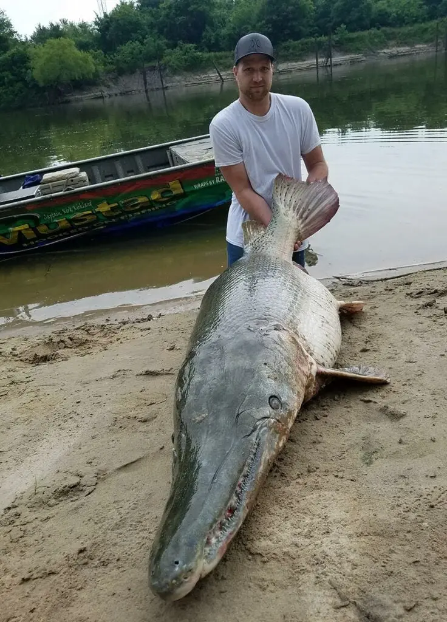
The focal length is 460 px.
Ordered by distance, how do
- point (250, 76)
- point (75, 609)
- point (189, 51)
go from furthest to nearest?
point (189, 51), point (250, 76), point (75, 609)

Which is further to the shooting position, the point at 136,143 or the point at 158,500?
the point at 136,143

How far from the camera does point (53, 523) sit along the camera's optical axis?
2.20 metres

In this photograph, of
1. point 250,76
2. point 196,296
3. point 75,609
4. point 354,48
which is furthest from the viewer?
point 354,48

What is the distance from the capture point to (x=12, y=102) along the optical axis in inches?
2048

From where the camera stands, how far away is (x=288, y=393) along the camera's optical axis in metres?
2.33

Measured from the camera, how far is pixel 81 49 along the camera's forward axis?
67.4 meters

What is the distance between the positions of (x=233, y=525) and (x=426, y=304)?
295 cm

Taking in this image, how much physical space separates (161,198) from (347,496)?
6568mm

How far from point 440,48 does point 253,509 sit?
51.2 metres

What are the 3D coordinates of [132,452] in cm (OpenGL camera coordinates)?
(-52, -80, -261)

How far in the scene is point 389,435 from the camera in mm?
2312

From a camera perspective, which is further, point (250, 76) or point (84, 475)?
point (250, 76)

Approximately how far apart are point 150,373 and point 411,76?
92.2 feet

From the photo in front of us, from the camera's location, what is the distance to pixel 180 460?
200 centimetres

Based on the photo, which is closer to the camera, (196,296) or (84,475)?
(84,475)

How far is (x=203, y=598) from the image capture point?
1.63 metres

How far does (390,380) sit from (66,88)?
59450 millimetres

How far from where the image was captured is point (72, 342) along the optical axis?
4.81 meters

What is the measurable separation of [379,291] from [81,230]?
5223 millimetres

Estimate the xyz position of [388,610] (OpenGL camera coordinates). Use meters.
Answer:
(0.53, -0.97, -1.48)

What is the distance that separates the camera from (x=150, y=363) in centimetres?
380

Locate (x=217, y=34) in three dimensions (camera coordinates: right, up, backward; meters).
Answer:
(-0.78, 37.43, -62.25)
